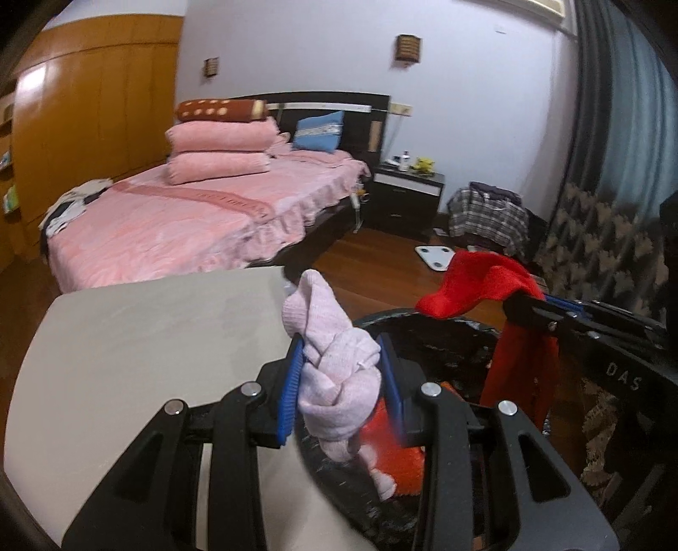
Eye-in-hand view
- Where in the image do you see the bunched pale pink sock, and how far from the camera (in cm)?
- (335, 360), 9 cm
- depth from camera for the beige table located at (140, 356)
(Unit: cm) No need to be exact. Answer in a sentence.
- Seen from the camera, the beige table located at (140, 356) lies at a depth of 29 cm.
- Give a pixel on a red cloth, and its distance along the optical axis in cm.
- (483, 284), 15 cm
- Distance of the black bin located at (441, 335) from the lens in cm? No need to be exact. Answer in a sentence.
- The black bin located at (441, 335) lies at roughly 40 cm from the camera.
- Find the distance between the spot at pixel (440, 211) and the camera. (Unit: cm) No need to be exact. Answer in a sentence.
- The camera is separated from the spot at pixel (440, 211) by 198 cm.
